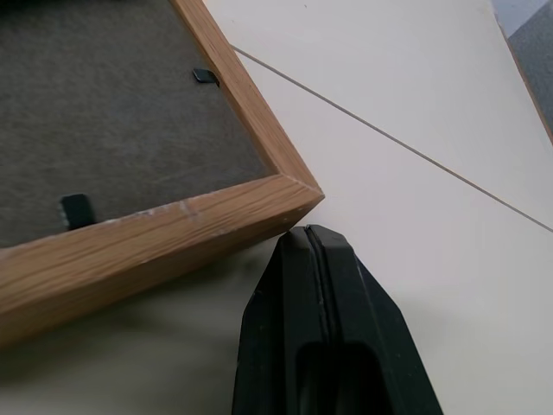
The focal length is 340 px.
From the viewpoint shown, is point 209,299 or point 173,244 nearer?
point 173,244

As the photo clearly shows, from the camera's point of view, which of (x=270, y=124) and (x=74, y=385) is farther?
(x=270, y=124)

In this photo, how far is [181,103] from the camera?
8.7cm

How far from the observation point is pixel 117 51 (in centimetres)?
9.5

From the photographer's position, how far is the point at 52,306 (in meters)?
0.060

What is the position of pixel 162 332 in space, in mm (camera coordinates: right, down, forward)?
(-27, 30, 81)

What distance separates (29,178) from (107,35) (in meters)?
0.050

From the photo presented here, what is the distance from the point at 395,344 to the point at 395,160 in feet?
0.396

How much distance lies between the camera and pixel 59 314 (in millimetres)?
65

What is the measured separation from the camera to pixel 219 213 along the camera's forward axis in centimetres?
7.2

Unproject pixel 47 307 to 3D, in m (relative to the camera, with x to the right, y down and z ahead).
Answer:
(-0.040, 0.018, 0.059)

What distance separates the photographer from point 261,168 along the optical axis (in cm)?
8.8

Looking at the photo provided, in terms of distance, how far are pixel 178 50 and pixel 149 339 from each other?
0.082 metres

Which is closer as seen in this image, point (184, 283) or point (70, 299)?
point (70, 299)

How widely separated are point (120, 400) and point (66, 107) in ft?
0.226

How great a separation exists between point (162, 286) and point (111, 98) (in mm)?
51

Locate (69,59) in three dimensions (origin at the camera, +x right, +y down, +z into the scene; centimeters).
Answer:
(-5.4, -3.9, 8.8)

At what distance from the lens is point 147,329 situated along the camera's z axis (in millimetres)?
80

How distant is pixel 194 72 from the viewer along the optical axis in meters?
0.098

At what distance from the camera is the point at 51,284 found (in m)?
0.057

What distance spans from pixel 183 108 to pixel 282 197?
34mm
